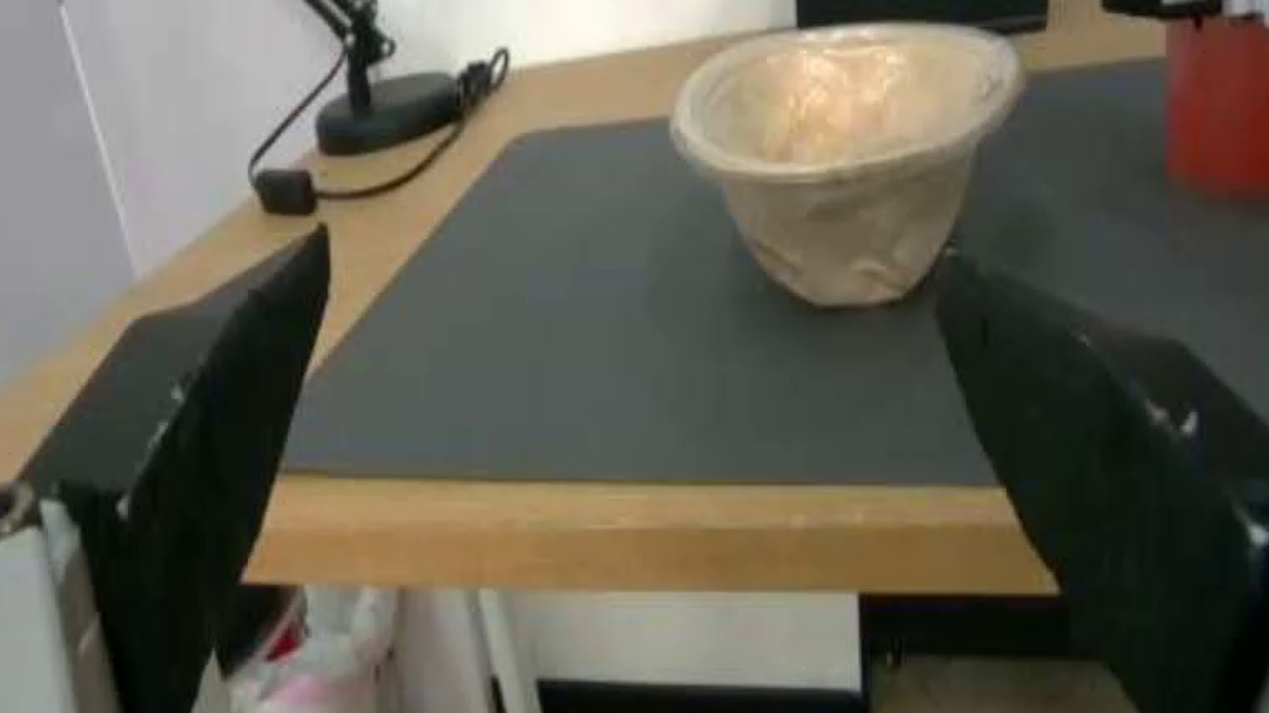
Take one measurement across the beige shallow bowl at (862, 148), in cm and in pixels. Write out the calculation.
Actual size ≈ 13.5 cm
Endpoints: (700, 67), (962, 198)
Size in the image = √((962 − 700)² + (198 − 67)²) = 293 px
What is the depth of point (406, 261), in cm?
51.2
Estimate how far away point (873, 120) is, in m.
0.430
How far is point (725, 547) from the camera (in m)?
0.282
